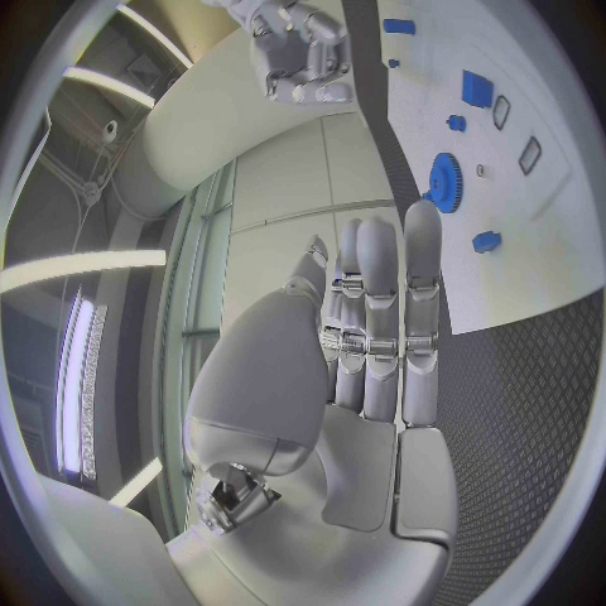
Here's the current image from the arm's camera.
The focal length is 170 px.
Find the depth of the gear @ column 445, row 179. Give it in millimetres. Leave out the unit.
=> 137
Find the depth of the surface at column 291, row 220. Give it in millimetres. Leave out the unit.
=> 1146
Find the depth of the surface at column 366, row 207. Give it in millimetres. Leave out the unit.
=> 1050
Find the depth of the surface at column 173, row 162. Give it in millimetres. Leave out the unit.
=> 1090
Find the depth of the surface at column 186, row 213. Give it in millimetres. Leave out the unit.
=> 1655
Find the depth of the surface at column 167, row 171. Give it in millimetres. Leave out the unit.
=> 1139
